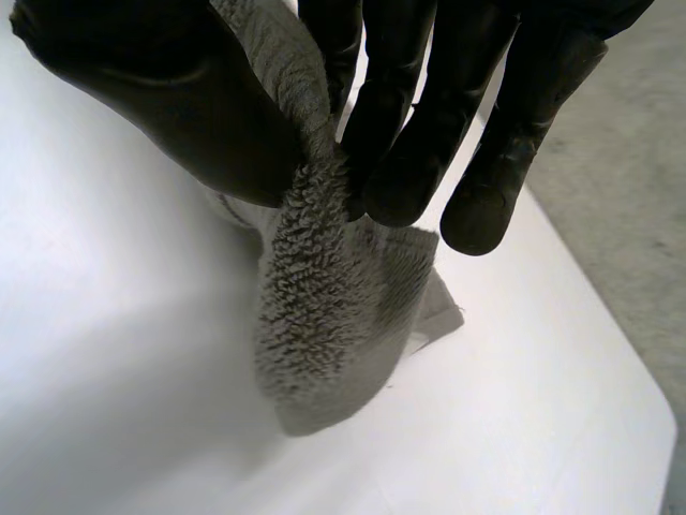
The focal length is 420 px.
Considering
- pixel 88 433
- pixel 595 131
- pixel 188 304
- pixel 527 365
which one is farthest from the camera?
pixel 595 131

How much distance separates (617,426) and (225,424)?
1.625 feet

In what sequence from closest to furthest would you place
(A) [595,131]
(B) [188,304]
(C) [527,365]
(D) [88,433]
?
(D) [88,433], (B) [188,304], (C) [527,365], (A) [595,131]

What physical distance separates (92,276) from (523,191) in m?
0.640

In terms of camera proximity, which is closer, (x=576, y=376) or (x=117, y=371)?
(x=117, y=371)

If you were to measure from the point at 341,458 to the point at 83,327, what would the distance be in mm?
169

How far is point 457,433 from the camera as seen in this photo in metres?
0.337

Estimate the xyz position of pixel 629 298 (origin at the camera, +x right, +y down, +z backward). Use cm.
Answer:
(44.3, 6.8, -63.7)

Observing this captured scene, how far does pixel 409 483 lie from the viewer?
0.943ft

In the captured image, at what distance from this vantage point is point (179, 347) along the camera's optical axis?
0.238 m

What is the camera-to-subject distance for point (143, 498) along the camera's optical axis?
20.0cm

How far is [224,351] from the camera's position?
0.252m

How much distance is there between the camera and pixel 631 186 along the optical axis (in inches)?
23.72

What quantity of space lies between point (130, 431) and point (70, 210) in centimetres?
12.4

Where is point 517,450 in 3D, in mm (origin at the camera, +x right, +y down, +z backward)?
(158, 174, -372)

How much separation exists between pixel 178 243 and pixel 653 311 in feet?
2.218

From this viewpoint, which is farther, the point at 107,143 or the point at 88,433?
the point at 107,143

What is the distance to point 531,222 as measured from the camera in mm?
645

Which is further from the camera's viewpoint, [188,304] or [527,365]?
[527,365]

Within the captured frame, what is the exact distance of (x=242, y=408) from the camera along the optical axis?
0.243 meters

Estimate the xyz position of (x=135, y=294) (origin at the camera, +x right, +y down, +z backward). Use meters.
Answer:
(-0.114, 0.023, -0.235)

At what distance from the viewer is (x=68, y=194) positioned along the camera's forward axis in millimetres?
236

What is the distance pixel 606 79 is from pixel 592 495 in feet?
1.752
